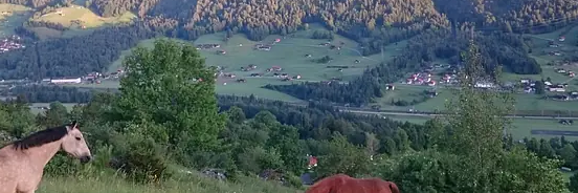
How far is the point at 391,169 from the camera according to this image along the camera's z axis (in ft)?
63.1

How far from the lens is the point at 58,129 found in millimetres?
6828

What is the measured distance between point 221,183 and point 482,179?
33.2 feet

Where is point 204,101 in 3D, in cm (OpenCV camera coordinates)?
(-566, 32, 3635)

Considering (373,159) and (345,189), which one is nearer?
(345,189)

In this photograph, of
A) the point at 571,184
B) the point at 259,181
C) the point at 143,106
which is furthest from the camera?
the point at 571,184

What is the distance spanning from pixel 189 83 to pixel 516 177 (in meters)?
26.5

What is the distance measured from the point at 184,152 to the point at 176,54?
7.64m

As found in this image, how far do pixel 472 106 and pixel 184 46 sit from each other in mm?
27187

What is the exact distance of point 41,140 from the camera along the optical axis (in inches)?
261

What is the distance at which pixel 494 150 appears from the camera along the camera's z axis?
1581 cm

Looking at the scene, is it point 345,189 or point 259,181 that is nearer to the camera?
point 345,189

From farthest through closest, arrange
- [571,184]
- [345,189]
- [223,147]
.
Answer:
[571,184] > [223,147] > [345,189]

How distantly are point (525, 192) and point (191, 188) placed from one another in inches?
338

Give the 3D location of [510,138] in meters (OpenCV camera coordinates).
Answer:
(7.08, 1.36, 17.41)

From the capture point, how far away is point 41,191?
8.43m

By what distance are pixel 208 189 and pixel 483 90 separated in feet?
29.5

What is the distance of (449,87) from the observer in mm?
17641

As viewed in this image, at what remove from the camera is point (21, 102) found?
172ft

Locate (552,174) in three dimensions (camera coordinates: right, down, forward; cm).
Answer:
(672, 199, 1389)

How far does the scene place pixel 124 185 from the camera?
447 inches

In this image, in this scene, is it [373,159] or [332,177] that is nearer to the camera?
[332,177]

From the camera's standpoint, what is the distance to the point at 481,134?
1610cm
